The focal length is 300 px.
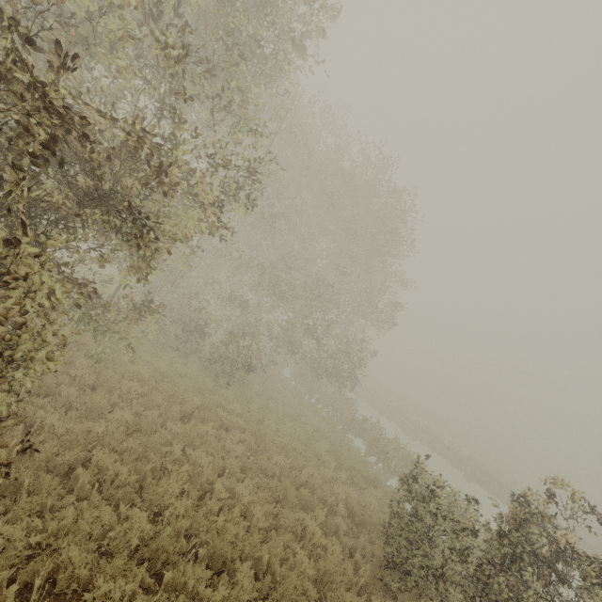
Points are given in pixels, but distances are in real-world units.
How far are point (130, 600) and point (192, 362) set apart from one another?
31.2ft

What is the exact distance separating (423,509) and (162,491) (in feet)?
19.8

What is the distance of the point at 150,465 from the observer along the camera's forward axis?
6.25 meters

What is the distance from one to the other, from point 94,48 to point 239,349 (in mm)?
10139

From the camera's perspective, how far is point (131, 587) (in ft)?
12.9

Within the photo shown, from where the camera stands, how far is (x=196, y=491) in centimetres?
659

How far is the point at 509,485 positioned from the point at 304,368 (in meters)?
29.6

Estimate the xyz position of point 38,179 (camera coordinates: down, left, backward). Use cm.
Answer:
(-154, 332, -380)

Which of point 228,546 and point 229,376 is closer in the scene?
point 228,546

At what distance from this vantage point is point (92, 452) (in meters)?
5.75

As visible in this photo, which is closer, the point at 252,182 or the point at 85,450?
the point at 252,182

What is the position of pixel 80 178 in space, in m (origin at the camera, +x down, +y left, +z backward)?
(-1.46, 2.62, -3.57)

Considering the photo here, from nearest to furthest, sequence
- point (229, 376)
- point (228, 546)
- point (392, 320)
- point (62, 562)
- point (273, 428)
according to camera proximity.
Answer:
point (62, 562) → point (228, 546) → point (273, 428) → point (229, 376) → point (392, 320)

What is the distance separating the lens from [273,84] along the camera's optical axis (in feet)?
25.7

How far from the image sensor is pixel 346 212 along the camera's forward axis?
50.6 ft

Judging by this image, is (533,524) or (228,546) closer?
(228,546)

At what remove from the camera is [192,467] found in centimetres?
715

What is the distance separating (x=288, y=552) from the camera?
21.5ft

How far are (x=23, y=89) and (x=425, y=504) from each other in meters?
9.64

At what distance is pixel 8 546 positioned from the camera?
3.75 metres

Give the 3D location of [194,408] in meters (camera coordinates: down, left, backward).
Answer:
(3.75, 3.72, -10.48)

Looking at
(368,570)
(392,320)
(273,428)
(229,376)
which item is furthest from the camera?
(392,320)

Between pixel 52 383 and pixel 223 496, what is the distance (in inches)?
187
